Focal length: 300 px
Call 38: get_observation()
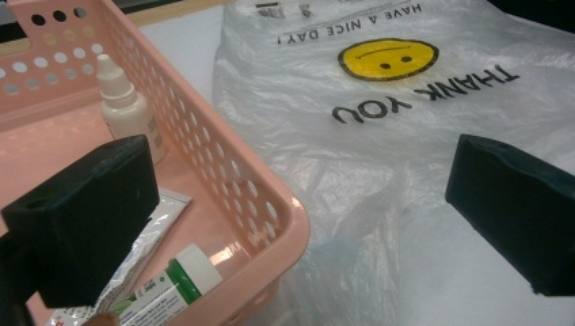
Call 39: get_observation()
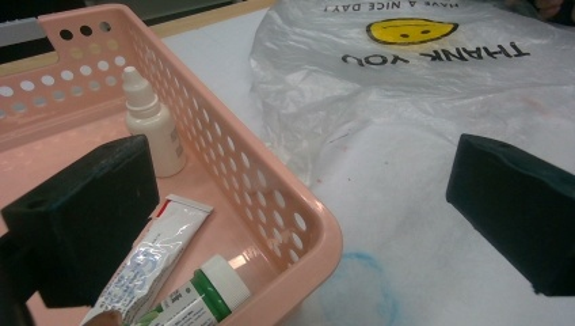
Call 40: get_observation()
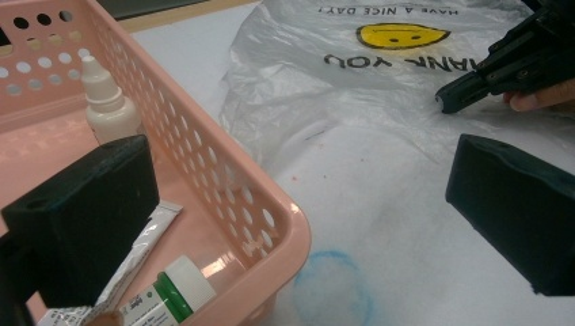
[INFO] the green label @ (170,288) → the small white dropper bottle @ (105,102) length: 11.9 centimetres.
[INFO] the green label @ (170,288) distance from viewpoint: 12.5 centimetres.
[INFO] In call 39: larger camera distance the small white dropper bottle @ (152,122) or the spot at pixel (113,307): The small white dropper bottle @ (152,122).
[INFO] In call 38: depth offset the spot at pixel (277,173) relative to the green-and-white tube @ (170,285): 9.6 centimetres.
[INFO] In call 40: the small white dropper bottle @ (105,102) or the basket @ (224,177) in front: The basket.
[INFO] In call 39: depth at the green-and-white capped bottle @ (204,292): 13.3 centimetres.
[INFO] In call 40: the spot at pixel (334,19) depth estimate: 41.8 centimetres.
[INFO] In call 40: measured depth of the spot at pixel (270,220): 12.0 centimetres.
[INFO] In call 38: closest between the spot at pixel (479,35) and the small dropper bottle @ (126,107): The small dropper bottle @ (126,107).
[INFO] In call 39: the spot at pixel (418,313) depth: 16.5 centimetres.
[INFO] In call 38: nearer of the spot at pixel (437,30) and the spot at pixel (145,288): The spot at pixel (145,288).
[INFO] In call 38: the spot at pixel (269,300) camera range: 16.5 centimetres.
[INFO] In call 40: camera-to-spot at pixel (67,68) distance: 25.8 centimetres.
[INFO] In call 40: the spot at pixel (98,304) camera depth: 14.6 centimetres.
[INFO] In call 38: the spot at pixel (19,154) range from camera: 23.1 centimetres.
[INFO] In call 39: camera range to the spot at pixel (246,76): 32.8 centimetres.
